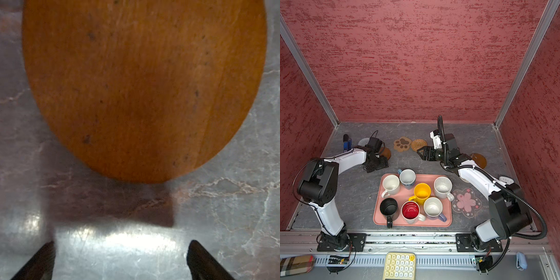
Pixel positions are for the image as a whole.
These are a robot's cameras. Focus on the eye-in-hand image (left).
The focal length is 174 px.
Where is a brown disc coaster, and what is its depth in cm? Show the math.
Position in the image: (143, 87)
Endpoints: (31, 91), (257, 91)
Size in pixels = 257 − 31 = 226 px
Physical size ≈ 10.6 cm
Depth = focal length × physical size ÷ size in pixels = 174 × 10.6 ÷ 226 = 8.2 cm
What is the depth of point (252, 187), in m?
0.11
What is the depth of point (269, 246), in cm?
12.0
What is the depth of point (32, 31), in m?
0.07
